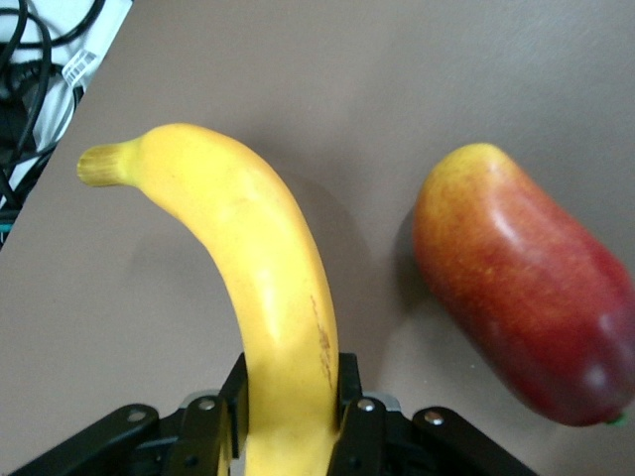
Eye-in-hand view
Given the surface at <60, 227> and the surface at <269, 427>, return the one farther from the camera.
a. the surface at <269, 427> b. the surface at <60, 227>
b
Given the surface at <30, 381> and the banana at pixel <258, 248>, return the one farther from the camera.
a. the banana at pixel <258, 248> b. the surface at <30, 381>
b
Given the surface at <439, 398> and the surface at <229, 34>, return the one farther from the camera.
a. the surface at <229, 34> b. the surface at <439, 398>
a
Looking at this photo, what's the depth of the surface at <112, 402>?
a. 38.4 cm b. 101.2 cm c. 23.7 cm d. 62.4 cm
c
